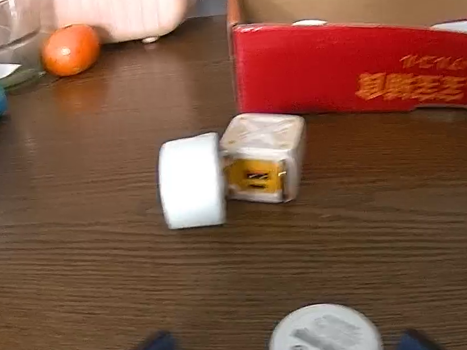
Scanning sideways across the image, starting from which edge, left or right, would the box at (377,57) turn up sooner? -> right
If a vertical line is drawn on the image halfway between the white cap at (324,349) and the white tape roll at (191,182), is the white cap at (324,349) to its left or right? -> right
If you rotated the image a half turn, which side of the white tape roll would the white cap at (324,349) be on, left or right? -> left
